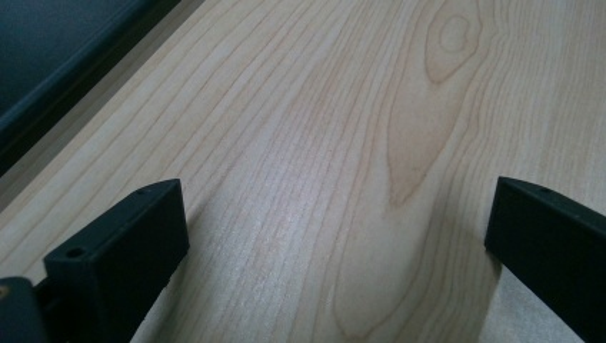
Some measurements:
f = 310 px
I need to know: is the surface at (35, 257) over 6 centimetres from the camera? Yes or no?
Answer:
Yes
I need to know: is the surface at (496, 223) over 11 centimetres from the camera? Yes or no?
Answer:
No
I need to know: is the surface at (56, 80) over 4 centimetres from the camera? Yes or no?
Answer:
Yes
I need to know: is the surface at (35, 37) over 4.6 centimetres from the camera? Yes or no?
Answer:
Yes
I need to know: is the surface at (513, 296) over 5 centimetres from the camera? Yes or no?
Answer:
Yes
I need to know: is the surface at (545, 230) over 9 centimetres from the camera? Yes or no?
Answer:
No
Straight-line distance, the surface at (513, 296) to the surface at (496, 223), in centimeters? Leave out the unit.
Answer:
2.1
